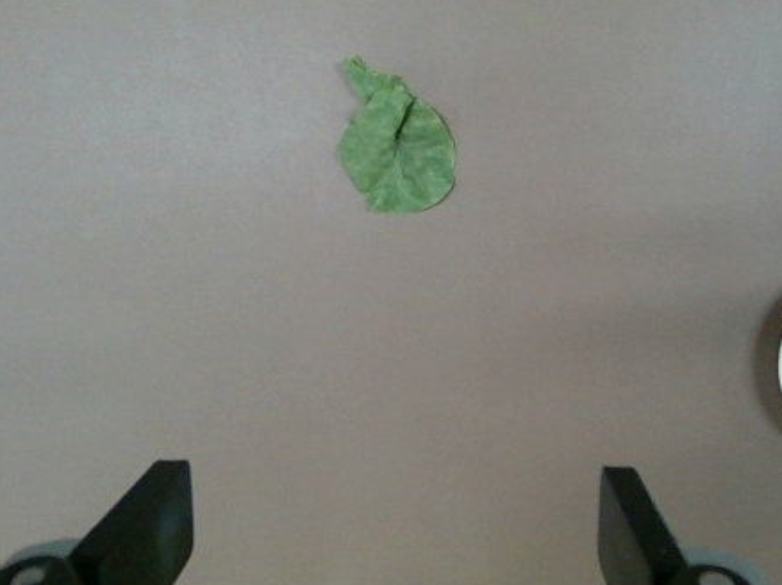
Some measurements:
1. Does the leaf at pixel (397, 147) measure wider than 20 cm across? (yes/no)
no
